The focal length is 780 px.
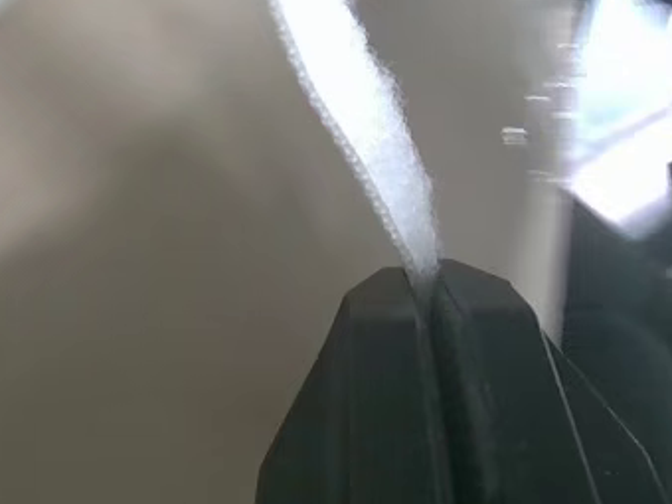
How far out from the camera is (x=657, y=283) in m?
0.935

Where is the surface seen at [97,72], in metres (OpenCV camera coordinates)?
(-0.038, -0.029, 0.124)

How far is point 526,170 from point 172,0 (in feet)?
0.365

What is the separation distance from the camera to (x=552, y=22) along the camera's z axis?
292mm

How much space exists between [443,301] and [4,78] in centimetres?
7.3

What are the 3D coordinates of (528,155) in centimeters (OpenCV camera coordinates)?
(5.5, -2.8, 22.1)

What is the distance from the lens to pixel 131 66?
13.0 centimetres

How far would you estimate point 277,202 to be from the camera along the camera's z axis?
5.38 inches

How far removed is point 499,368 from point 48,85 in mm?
82

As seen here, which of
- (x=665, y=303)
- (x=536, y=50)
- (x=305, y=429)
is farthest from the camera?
(x=665, y=303)

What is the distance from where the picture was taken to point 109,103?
0.402ft

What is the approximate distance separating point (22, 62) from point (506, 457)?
9.2 cm

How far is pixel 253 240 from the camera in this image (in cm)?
12.8

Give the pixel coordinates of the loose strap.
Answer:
(321, 28)

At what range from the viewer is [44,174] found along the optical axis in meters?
0.108

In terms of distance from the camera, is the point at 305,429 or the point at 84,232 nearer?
the point at 305,429

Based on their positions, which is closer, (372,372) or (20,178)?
(372,372)

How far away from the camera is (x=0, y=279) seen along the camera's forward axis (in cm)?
9.7
